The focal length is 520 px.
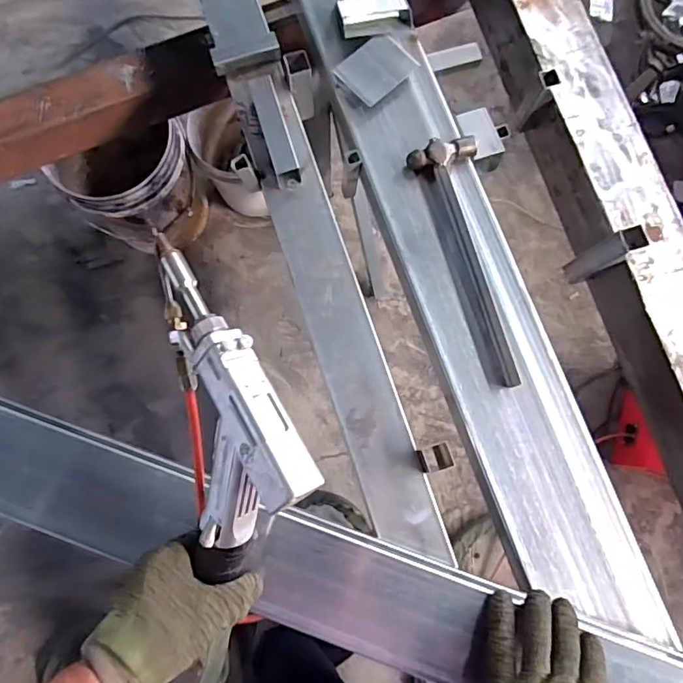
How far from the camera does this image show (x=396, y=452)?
2.030 feet

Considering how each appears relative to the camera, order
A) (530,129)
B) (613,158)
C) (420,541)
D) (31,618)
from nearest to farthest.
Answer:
(420,541) → (613,158) → (530,129) → (31,618)

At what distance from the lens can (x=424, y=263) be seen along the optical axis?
2.254 ft

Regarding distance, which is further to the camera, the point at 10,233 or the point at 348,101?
the point at 10,233

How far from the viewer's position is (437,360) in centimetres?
67.8

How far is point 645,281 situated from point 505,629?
1.485 ft

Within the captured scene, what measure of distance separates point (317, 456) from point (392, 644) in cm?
80.0

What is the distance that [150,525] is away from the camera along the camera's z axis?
1.710 ft

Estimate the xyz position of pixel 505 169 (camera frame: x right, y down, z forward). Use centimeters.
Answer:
(45.8, -48.0, 143.8)

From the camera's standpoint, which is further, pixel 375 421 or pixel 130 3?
pixel 130 3

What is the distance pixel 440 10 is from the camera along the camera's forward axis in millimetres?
881

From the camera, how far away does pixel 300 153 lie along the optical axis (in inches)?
26.81

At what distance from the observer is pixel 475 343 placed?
2.229ft

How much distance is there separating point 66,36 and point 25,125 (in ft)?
3.294

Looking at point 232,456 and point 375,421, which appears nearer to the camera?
point 232,456

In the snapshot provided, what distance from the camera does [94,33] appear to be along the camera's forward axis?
1550 mm

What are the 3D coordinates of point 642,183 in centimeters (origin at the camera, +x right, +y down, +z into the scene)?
(39.7, -20.8, 68.1)

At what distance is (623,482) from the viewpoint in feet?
4.286

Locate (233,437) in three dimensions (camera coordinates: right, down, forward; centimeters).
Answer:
(-7.9, 7.0, 37.6)

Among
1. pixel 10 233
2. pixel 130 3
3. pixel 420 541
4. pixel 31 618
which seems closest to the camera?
pixel 420 541

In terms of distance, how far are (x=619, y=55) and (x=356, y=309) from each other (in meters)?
1.430

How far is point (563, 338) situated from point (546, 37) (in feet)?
2.757

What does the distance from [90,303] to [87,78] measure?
724 millimetres
